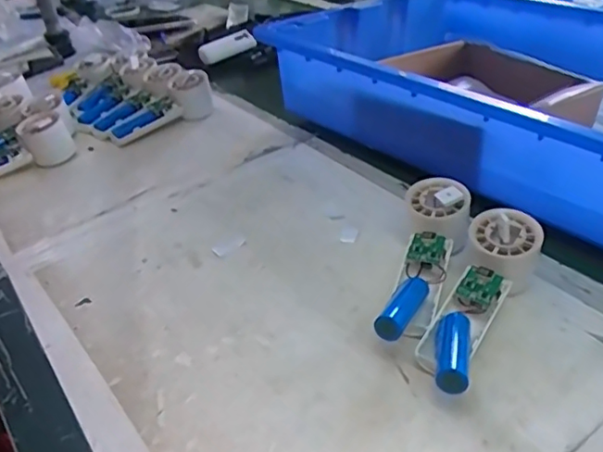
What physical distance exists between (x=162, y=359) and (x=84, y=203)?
272 millimetres

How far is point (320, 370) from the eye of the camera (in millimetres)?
441

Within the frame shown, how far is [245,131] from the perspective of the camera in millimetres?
779

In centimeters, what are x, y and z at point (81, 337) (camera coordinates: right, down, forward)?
(-19.3, 9.8, 50.1)

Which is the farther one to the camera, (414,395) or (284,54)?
(284,54)

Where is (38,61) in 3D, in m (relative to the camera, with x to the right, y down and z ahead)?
(-0.474, -0.296, 1.033)

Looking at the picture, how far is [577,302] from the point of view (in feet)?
1.54

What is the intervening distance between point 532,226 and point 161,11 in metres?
1.12

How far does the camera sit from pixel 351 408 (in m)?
0.41

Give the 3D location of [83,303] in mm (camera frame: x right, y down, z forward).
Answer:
(-202, 72, 531)

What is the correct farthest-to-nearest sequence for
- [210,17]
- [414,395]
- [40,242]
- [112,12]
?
[112,12], [210,17], [40,242], [414,395]

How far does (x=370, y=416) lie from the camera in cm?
40.4

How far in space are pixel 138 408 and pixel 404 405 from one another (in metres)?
0.20

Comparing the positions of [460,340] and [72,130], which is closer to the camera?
[460,340]

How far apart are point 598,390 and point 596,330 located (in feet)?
0.20

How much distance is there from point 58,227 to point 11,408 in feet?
0.78

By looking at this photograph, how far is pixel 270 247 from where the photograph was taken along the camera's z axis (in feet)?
1.85

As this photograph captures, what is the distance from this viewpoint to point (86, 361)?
1.549 ft

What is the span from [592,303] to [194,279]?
34.7 cm

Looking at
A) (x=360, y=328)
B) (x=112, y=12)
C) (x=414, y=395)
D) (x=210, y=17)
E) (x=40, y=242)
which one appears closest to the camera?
(x=414, y=395)

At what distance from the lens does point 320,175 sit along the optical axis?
2.189 ft

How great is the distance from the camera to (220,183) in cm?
66.8
